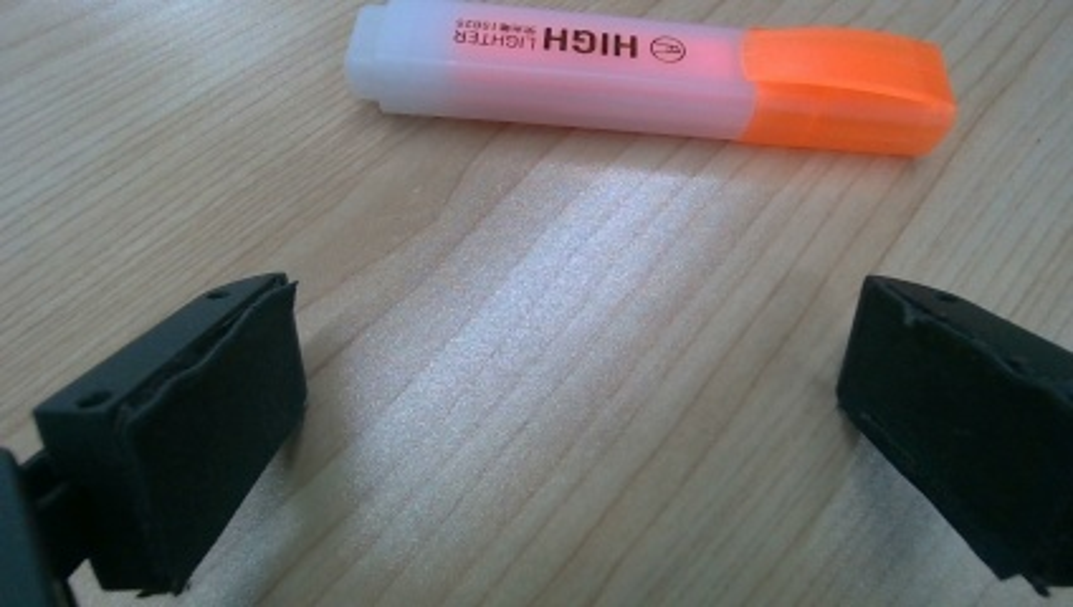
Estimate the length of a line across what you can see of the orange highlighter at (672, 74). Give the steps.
Real size ≈ 11.7 cm
Opposite edges: (350, 47), (953, 99)
Size in pixels = √((953 - 350)² + (99 - 47)²) = 605 px
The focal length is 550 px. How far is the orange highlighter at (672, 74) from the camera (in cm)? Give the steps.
Depth = focal length · real size / size in pixels = 550 · 11.7 / 605 = 10.6 cm
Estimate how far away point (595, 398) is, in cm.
9.4
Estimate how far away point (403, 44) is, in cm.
10.5
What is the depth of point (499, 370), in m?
0.096
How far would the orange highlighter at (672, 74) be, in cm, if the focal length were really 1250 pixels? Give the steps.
Depth = focal length · real size / size in pixels = 1250 · 11.7 / 605 = 24.2 cm
